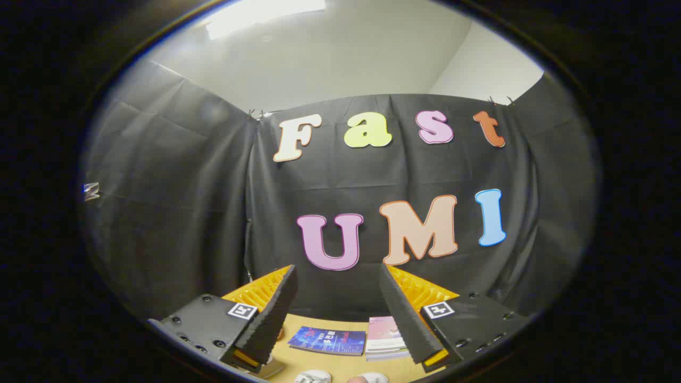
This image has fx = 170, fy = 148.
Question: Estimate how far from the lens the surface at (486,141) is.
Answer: 62.1cm

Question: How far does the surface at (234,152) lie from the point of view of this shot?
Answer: 81.5cm

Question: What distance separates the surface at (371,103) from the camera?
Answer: 78.9cm

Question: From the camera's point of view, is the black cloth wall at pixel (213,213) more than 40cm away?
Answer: yes

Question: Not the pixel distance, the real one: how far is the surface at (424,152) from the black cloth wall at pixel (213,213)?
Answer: 102.0cm

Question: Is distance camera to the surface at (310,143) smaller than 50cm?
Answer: no

